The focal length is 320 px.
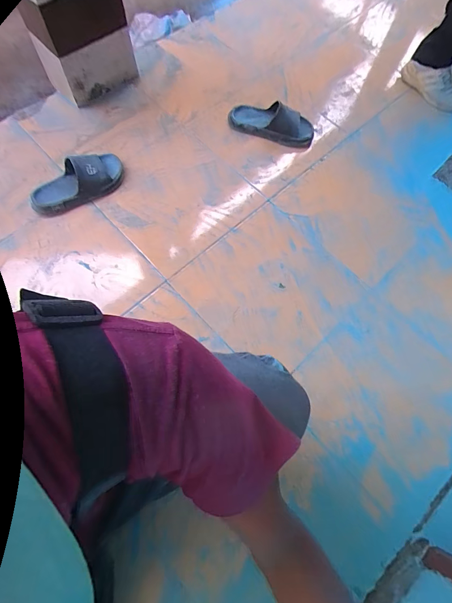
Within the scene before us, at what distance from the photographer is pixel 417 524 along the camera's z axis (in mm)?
699

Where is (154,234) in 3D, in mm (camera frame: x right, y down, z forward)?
(-214, -200, 966)

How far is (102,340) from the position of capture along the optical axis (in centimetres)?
22.1

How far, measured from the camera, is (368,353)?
0.847 meters

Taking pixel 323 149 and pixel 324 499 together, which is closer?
pixel 324 499

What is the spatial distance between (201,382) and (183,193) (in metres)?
0.875

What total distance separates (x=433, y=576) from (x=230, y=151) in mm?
1170

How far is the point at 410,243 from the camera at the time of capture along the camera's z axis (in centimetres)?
97.2

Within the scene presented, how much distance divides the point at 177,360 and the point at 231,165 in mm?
966

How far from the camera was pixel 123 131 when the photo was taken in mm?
1102

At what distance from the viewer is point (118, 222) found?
3.152 ft

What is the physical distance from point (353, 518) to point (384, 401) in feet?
0.880

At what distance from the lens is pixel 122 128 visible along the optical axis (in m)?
1.110

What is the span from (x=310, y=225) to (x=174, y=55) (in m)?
0.973

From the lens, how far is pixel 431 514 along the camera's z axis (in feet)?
2.326

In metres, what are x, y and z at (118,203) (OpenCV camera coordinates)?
(-0.327, -0.296, 0.983)

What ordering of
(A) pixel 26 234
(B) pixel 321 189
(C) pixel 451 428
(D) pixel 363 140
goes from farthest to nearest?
1. (D) pixel 363 140
2. (B) pixel 321 189
3. (A) pixel 26 234
4. (C) pixel 451 428

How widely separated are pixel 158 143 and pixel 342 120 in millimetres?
671

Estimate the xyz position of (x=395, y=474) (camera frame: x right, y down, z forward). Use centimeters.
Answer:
(38.6, 39.4, 73.8)

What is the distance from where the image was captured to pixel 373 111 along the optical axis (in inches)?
46.89

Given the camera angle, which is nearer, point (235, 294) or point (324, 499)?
point (324, 499)

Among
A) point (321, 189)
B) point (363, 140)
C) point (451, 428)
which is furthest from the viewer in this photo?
point (363, 140)

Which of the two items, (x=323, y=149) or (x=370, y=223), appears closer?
(x=370, y=223)
